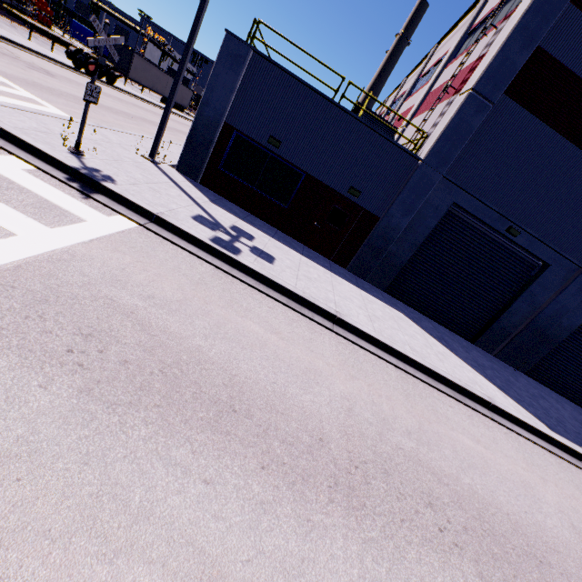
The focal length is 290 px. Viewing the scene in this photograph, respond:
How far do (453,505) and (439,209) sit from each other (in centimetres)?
1013

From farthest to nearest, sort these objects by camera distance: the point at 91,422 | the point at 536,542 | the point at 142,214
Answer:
the point at 142,214 → the point at 536,542 → the point at 91,422

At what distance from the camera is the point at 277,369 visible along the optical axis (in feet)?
15.7

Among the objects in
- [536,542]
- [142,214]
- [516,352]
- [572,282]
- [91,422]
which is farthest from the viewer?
[516,352]

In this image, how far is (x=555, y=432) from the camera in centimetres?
872

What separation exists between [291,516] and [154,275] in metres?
4.20

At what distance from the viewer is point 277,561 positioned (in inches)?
100

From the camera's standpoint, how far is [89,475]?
236 cm

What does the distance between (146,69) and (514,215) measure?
1661 inches

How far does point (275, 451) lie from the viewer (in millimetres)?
3461

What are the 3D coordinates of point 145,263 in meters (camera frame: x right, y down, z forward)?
(-2.68, -0.51, 5.35)

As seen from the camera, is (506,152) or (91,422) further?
(506,152)

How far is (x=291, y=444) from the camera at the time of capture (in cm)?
367

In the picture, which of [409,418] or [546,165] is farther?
[546,165]

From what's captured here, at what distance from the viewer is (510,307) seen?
12625mm

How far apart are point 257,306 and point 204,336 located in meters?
1.86

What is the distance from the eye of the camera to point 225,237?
794cm

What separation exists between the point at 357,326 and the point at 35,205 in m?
7.03

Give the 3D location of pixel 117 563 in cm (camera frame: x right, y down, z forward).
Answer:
(-121, 191, 204)

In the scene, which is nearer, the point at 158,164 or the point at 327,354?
the point at 327,354

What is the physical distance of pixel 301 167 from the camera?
11.2 metres

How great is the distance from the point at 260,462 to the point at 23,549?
196 cm

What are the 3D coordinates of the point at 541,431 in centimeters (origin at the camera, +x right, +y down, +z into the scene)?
(704, 395, 817)
